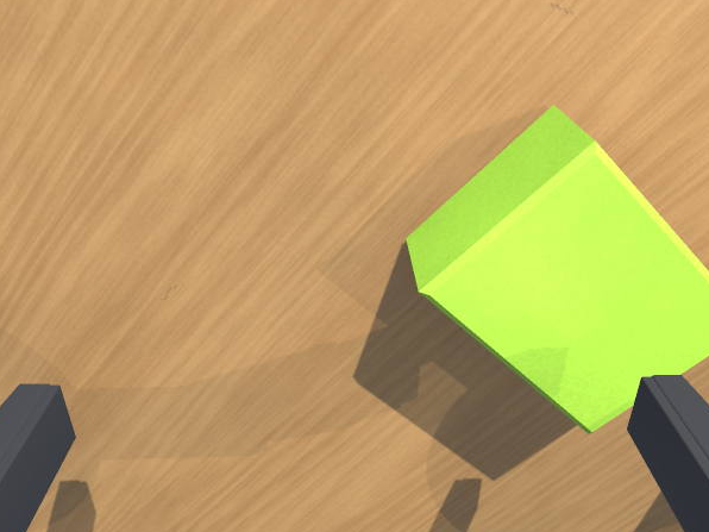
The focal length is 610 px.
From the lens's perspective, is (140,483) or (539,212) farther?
(140,483)

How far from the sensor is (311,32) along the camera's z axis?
10.8cm

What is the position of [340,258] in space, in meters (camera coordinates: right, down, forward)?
(-0.003, -0.002, 0.131)

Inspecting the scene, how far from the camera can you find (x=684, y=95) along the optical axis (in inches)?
4.57

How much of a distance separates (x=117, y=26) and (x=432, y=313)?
85 millimetres

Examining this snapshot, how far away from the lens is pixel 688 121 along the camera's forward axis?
0.390ft

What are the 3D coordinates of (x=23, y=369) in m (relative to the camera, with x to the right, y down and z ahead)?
(-0.077, 0.024, 0.143)

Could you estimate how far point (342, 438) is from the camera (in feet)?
0.517

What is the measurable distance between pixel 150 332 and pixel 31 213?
35mm

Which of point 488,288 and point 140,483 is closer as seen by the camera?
point 488,288

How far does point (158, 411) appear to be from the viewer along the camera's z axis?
0.494 ft

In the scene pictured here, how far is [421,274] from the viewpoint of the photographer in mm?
113

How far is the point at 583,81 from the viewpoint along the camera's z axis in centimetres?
11.4

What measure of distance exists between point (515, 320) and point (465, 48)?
0.164 feet

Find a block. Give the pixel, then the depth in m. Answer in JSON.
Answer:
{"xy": [569, 274], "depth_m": 0.108}

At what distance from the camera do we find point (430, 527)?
177 mm

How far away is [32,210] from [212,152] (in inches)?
1.53

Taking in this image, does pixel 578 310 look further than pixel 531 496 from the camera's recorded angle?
No
